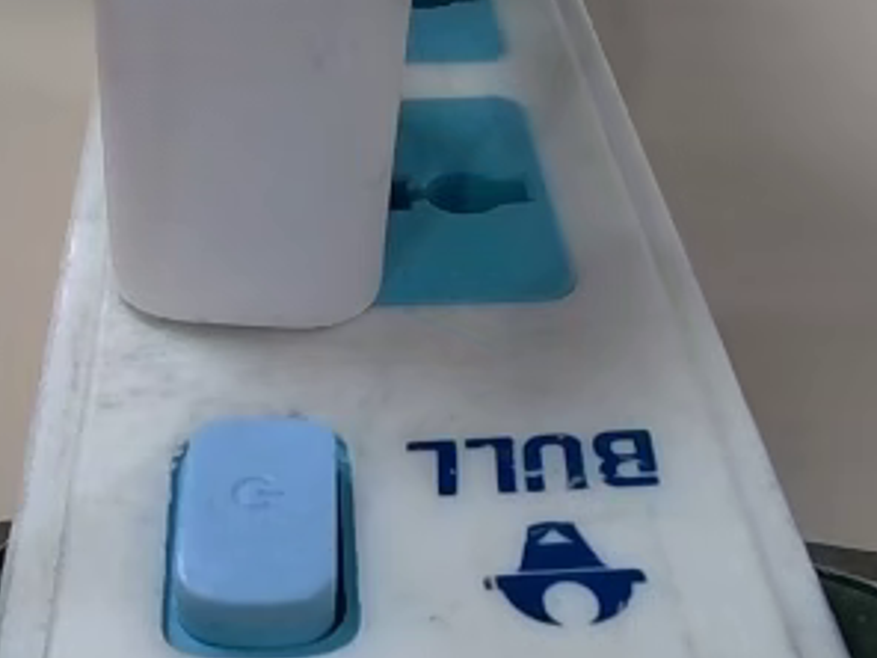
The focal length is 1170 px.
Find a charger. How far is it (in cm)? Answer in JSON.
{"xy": [238, 28], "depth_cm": 8.1}
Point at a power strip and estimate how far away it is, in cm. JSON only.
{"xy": [665, 606], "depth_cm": 7.6}
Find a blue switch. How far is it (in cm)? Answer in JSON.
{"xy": [253, 532], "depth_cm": 7.7}
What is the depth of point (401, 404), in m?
0.090
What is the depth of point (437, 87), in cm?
12.4
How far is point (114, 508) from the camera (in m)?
0.083
